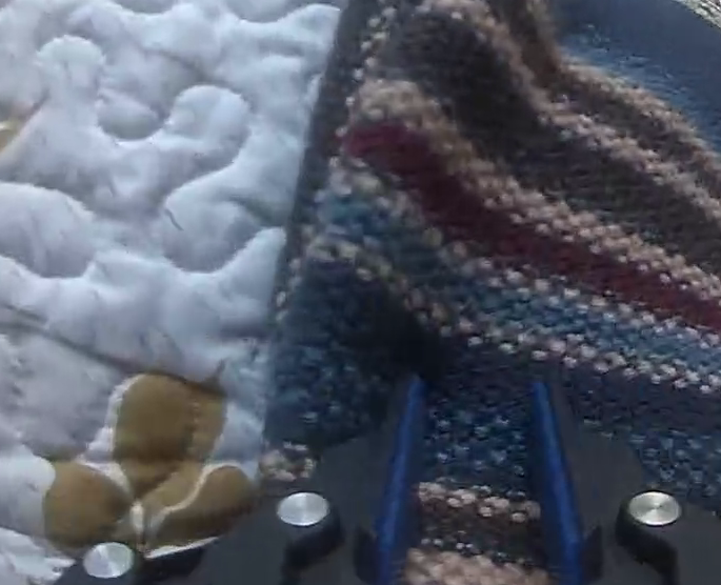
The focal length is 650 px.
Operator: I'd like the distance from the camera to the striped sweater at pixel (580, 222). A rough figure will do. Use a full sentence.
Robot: The estimated depth of the striped sweater at pixel (580, 222) from the camera is 5 in.
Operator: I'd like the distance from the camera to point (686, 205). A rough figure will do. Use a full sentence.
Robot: The estimated depth of point (686, 205) from the camera is 6 in.
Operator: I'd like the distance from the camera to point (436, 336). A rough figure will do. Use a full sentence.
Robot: The estimated depth of point (436, 336) from the camera is 4 in.
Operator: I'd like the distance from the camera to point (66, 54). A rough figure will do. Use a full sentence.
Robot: The estimated depth of point (66, 54) from the camera is 5 in.
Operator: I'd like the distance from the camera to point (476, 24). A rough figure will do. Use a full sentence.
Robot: The estimated depth of point (476, 24) from the camera is 5 in.
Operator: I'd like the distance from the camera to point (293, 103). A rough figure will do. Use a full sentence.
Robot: The estimated depth of point (293, 103) from the camera is 6 in.
